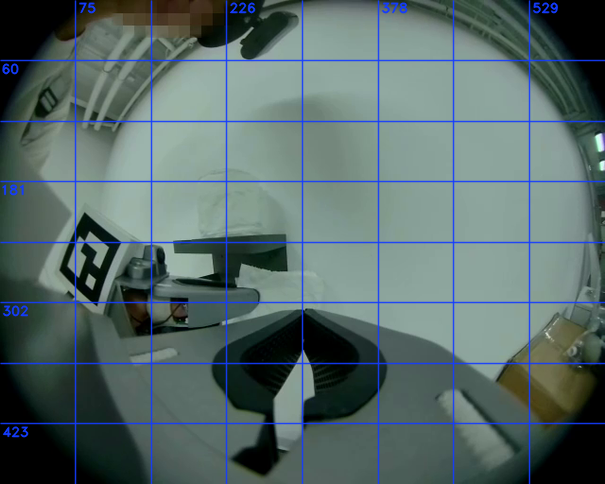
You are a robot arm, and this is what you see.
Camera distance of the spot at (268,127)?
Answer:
The camera sees the spot at (268,127) at a depth of 23.9 cm.
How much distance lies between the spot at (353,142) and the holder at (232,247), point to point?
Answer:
The straight-line distance between the spot at (353,142) and the holder at (232,247) is 25.1 cm.
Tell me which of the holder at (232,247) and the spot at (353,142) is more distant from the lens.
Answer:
Checking the holder at (232,247) against the spot at (353,142), the farther from the camera turns out to be the spot at (353,142).
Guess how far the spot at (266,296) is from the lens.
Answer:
The spot at (266,296) sits 15.5 cm from the camera.
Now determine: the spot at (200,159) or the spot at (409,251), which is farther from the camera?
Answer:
Measured from the camera, the farther of the spot at (200,159) and the spot at (409,251) is the spot at (200,159).
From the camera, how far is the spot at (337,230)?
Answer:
The spot at (337,230) appears at a camera distance of 22.2 cm.
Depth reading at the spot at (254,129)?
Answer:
The distance between the lens and the spot at (254,129) is 24.5 cm.
